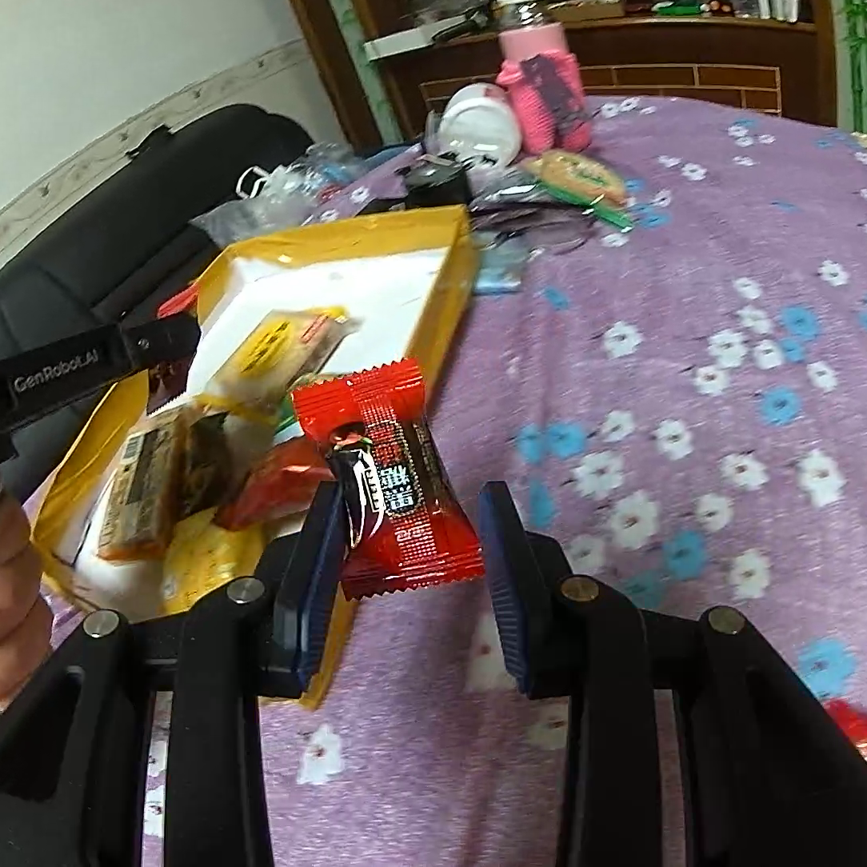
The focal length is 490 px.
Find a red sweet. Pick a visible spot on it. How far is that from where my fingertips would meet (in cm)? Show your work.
Where the fingertips would meet: pixel (416, 502), depth: about 12.9 cm
Red sweet: pixel (412, 533), depth: about 11.9 cm
Ahead = object depth - fingertip depth = 11.9 - 12.9 = -1.0 cm
Right of the fingertips: about -0.1 cm
Down from the fingertips: about 0.5 cm
Straight-line distance = sqrt(ahead^2 + right^2 + down^2) = sqrt((-1.0)^2 + (-0.1)^2 + 0.5^2) = 1.1 cm
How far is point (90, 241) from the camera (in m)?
1.003
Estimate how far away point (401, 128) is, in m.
1.480
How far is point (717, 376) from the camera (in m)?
0.222
